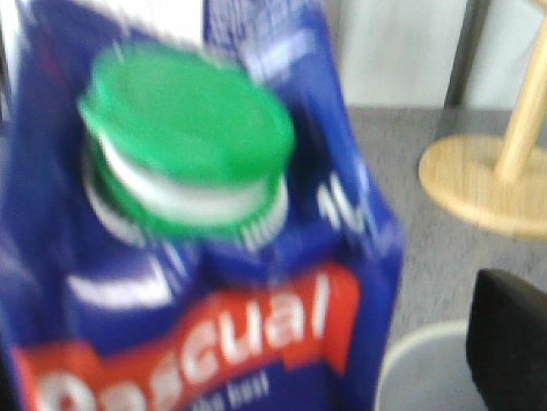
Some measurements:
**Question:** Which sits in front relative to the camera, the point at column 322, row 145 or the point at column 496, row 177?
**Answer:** point at column 322, row 145

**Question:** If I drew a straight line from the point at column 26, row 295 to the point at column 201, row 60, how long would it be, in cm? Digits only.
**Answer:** 4.7

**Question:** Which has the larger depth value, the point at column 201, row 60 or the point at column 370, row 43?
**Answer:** point at column 370, row 43

